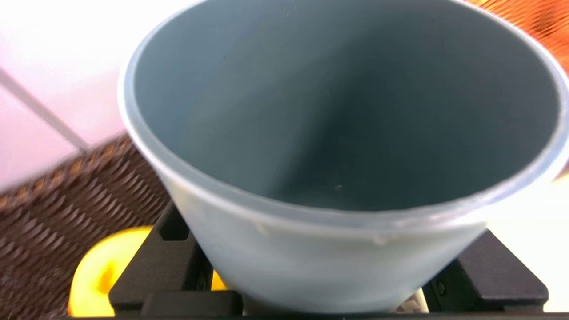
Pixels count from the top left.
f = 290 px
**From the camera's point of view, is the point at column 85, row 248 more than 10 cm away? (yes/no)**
yes

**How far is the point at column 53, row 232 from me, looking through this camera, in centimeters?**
18.5 cm

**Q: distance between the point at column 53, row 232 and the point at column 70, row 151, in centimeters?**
5.7 cm

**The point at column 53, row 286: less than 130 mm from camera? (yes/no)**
no

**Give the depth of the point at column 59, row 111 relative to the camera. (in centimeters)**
15.3 cm

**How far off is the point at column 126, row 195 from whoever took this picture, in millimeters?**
198 mm

